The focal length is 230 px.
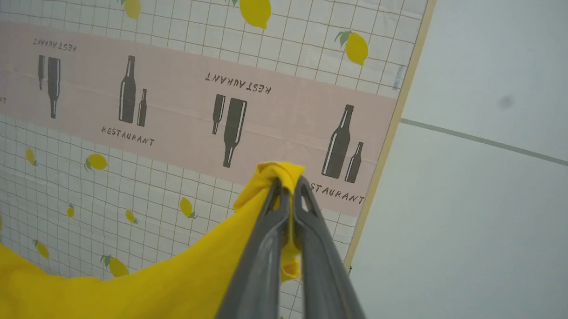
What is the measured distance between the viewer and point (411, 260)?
2.422 ft

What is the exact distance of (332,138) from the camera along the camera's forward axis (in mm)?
558

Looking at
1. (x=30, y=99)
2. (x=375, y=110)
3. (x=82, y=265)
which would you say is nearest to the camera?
(x=375, y=110)

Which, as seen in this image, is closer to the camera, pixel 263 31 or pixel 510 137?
pixel 263 31

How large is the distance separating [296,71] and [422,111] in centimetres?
40.0

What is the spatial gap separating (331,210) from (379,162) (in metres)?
0.167

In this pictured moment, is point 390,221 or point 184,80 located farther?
point 390,221

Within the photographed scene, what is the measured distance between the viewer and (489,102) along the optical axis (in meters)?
0.635

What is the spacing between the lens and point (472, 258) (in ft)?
2.312

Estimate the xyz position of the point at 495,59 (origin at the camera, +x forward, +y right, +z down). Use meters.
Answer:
(0.615, 0.586, -0.278)

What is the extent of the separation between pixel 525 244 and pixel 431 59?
63.3 centimetres

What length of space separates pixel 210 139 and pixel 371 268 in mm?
661

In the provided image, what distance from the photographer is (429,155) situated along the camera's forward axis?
682 millimetres

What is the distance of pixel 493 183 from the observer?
2.176ft

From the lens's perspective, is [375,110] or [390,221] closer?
[375,110]

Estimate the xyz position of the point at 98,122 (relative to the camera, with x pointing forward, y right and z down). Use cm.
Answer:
(64.7, -53.8, -10.6)

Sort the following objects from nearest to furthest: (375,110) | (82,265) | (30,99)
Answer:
1. (375,110)
2. (30,99)
3. (82,265)

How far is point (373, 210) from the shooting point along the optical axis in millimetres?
728

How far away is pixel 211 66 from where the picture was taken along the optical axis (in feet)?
1.880

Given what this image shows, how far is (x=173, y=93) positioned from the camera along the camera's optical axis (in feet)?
1.967

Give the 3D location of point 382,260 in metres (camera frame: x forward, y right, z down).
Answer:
(0.754, 0.326, 0.335)

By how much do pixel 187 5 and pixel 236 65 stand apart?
194 millimetres

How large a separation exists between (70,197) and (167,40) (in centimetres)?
59.4
